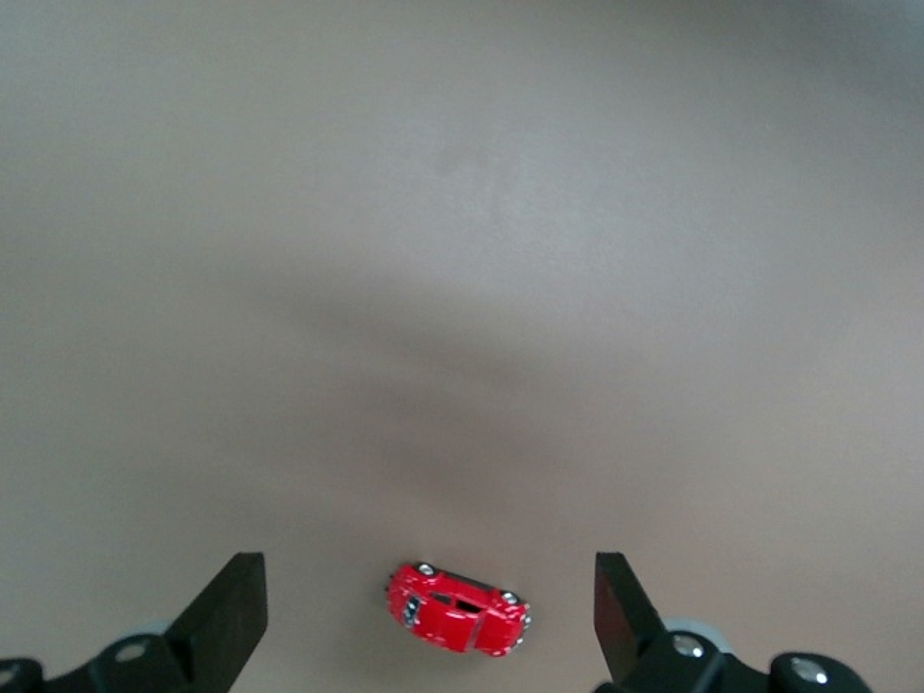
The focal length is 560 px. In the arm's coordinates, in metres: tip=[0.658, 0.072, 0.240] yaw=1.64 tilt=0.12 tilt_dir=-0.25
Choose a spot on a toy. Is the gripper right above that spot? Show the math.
Toy: pixel (454, 612)
Going straight down, the gripper lands at: (464, 372)
Error right in the image ~ -0.010 m
Error up in the image ~ -0.169 m
Image right, in the arm's axes = (cos(yaw), sin(yaw)) = (cos(1.64), sin(1.64)) = (-0.069, 0.998)
Image up, in the arm's axes = (-sin(yaw), cos(yaw)) = (-0.998, -0.069)
Move = error right * image right + error up * image up = -0.010 * (-0.069, 0.998) + (-0.169) * (-0.998, -0.069) = (0.169, 0.002) m
Goal = tip + move = (0.658, 0.072) + (0.169, 0.002) = (0.827, 0.074) m
Length of the move = sqrt(0.169**2 + 0.002**2) = 0.169 m
Lined up (within 0.02 m)? 0.169 >= 0.02, so no
